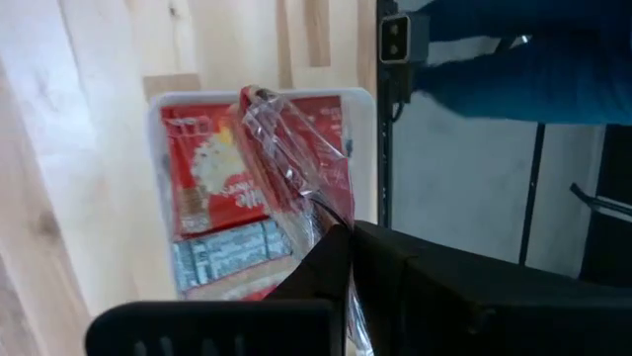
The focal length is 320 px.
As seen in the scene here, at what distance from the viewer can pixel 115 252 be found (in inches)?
11.57

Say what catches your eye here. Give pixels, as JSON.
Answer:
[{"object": "popcorn bag", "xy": [291, 169]}]

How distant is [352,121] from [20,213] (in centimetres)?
30.8

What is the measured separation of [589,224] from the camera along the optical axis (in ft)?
7.117

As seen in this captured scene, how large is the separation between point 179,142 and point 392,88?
0.757 feet

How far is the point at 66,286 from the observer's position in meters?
0.284

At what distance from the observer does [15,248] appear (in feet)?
0.861

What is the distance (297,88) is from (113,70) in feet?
0.532

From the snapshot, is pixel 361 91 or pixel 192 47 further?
pixel 361 91

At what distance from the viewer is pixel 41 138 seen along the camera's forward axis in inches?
9.92

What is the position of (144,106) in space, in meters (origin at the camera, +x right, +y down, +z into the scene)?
(-0.151, -0.065, 0.276)

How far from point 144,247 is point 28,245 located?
3.42 inches

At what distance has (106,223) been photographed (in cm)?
28.5

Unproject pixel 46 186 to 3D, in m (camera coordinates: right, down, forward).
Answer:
(-0.225, 0.004, 0.261)

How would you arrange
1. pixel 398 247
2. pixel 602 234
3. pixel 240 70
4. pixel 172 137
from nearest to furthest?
pixel 398 247 → pixel 172 137 → pixel 240 70 → pixel 602 234

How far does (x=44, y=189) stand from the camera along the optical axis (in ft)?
0.856

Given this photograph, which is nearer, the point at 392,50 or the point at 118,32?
the point at 118,32

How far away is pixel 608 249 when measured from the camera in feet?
6.876
